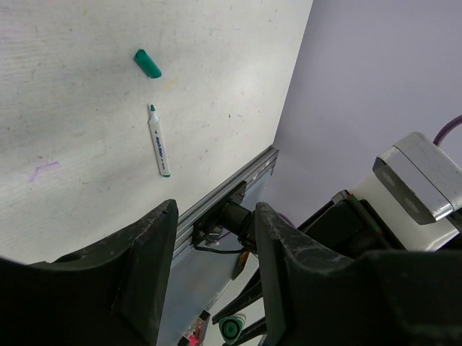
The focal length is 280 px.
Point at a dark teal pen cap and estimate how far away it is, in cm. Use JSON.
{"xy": [141, 58], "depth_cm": 26.2}
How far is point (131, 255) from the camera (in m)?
0.081
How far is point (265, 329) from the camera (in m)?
0.183
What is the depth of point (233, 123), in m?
0.507
